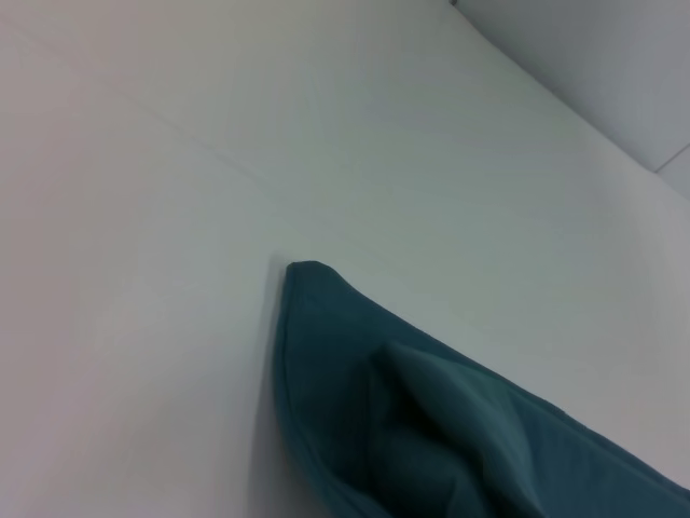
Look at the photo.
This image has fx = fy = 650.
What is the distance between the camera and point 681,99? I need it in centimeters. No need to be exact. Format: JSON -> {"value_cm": 88}
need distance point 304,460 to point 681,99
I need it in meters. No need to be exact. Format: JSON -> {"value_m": 0.83}
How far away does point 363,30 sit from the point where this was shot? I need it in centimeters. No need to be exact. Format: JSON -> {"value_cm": 59}
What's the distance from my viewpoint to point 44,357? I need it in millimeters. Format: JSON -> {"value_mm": 217}
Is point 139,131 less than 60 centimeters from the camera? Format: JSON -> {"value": true}
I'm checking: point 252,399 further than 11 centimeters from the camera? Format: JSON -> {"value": true}
